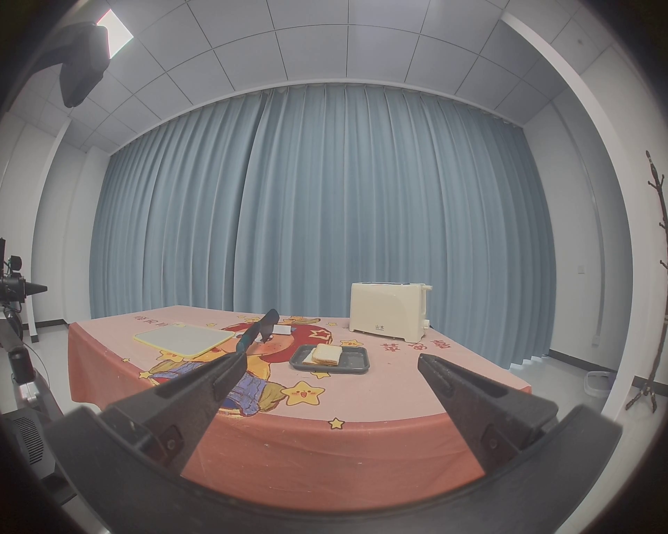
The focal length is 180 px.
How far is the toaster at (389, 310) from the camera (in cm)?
52.3
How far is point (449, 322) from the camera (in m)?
1.229
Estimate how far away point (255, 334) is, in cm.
38.9
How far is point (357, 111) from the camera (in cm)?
130.4
